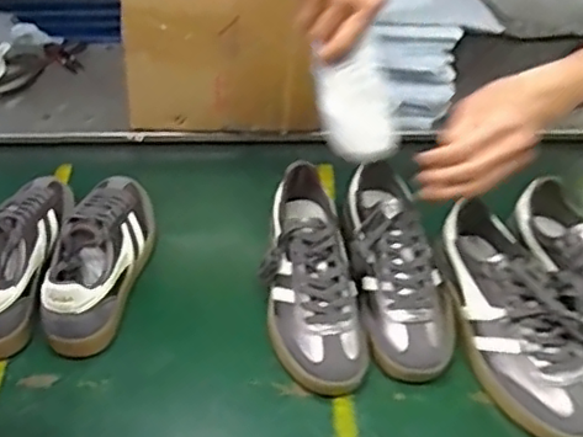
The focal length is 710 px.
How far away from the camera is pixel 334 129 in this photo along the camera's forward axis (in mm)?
666

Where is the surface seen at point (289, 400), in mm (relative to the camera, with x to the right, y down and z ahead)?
(-4, 175, 694)

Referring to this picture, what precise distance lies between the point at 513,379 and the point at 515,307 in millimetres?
67

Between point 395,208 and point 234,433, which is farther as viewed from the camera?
point 395,208

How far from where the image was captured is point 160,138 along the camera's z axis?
3.111ft

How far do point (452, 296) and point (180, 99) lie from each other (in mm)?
417

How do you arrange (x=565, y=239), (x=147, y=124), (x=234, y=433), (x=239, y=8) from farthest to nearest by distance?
(x=147, y=124) > (x=239, y=8) > (x=565, y=239) > (x=234, y=433)

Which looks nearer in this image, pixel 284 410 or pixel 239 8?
pixel 284 410

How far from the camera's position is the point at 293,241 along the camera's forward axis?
734 mm

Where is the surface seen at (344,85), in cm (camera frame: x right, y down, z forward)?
(4.8, -12.3, 66.0)

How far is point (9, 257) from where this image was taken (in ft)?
2.31

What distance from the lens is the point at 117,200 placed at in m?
0.78

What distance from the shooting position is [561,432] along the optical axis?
0.66 meters

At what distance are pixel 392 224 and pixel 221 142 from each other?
1.030ft

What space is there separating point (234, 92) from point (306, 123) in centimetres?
10.7

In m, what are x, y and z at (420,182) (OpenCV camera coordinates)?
(0.120, -0.034, 0.685)

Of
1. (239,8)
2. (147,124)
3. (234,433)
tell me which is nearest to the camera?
(234,433)

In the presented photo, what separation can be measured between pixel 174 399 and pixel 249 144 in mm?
398

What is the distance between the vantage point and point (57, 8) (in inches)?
72.21

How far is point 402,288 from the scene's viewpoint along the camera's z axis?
2.381 ft

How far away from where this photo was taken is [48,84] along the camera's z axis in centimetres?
104.4

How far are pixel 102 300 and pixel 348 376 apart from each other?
24.9 centimetres

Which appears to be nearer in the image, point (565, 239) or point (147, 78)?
point (565, 239)
